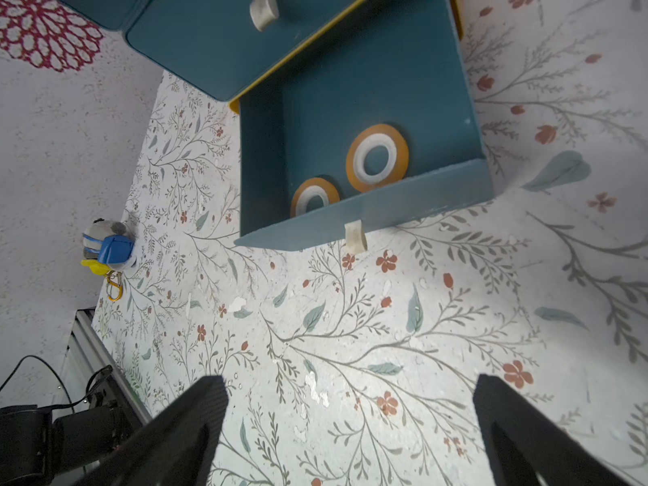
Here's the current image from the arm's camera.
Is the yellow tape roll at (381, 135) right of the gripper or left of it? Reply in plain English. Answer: Looks like right.
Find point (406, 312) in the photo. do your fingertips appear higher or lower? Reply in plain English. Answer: In the photo, the fingertips appear lower than point (406, 312).
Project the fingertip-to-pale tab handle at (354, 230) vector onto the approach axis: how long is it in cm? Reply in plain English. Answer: It's 11 centimetres.
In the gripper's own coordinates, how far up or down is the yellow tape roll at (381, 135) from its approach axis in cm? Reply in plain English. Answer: Approximately 6 centimetres up.
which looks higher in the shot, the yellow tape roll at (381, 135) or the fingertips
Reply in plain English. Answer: The yellow tape roll at (381, 135) is higher in the shot.
